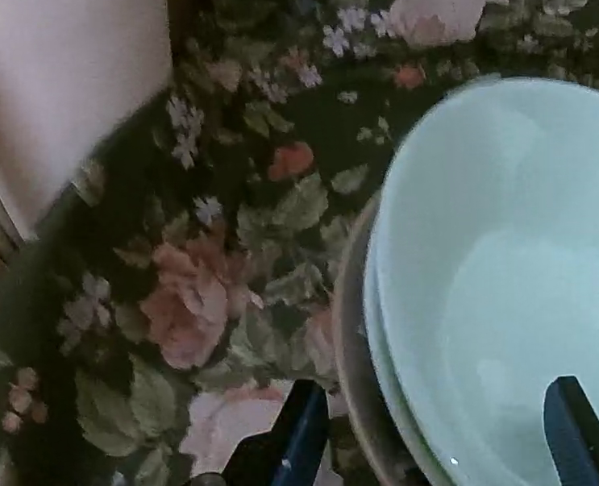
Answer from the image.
Let me know the depth of point (484, 18). A rough figure will do. Tell me briefly.

22 cm from the camera.

what depth is point (548, 209) at
A rough figure will do. Tell me briefly.

The depth is 14 cm.

Let me know the depth of point (589, 303). A rough figure will do. Tell me briefly.

I'd say 14 cm.

